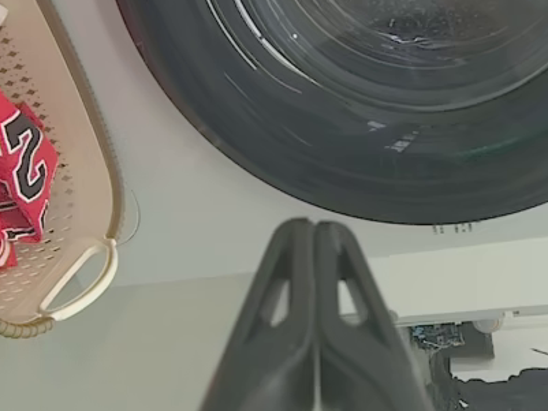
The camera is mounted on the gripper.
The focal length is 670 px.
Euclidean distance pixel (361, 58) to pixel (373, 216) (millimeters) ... 142
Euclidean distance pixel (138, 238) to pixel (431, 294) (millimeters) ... 947
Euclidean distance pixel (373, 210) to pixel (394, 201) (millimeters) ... 21
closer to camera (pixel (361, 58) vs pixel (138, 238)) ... pixel (361, 58)
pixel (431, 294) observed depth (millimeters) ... 1500
